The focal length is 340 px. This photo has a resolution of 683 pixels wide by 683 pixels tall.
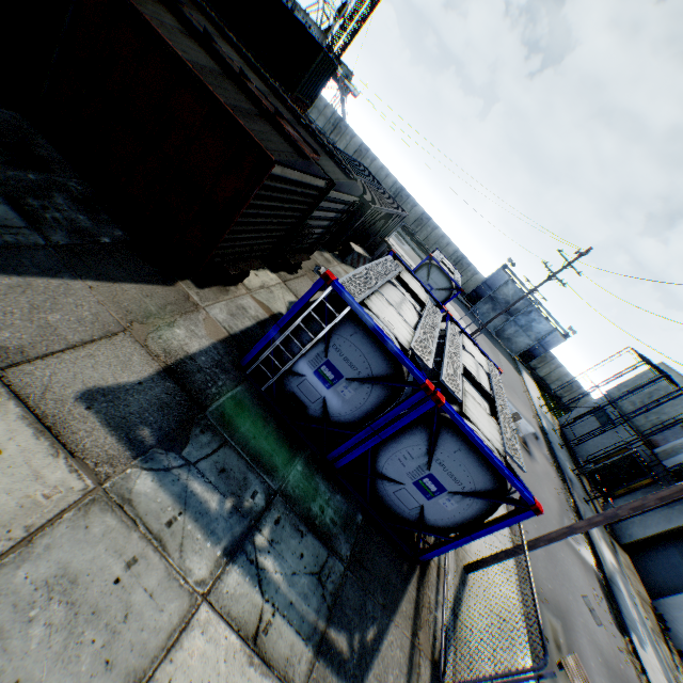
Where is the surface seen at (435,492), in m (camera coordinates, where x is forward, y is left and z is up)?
(6.91, -1.91, -3.05)

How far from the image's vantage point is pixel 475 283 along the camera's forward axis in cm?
4166

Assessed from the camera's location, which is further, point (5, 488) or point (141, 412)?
point (141, 412)

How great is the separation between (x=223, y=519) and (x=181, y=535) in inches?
26.1

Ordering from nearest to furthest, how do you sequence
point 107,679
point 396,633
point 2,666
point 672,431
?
1. point 2,666
2. point 107,679
3. point 396,633
4. point 672,431

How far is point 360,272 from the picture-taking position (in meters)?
7.85

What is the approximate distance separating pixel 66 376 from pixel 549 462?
25.9 m

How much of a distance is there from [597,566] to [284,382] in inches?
744

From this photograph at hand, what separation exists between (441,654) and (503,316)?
40709 mm

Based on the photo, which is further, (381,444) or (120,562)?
(381,444)

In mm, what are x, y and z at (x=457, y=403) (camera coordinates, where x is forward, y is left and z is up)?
(7277, -2467, -1330)

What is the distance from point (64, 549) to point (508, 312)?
44.7 m

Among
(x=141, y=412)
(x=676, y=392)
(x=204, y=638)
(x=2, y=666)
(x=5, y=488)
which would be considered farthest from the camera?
(x=676, y=392)

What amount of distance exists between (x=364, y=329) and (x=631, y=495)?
2752 centimetres

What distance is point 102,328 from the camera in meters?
5.85

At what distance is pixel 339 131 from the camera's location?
1624 inches

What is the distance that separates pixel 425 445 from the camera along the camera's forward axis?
22.2 feet

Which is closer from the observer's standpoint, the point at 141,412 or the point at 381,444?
the point at 141,412

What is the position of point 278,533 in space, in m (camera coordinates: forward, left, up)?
(5.76, 1.07, -3.23)

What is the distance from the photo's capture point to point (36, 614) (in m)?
3.41

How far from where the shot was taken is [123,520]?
4.38 metres

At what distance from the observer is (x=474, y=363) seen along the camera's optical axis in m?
10.3

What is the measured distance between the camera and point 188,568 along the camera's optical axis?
4.55 meters
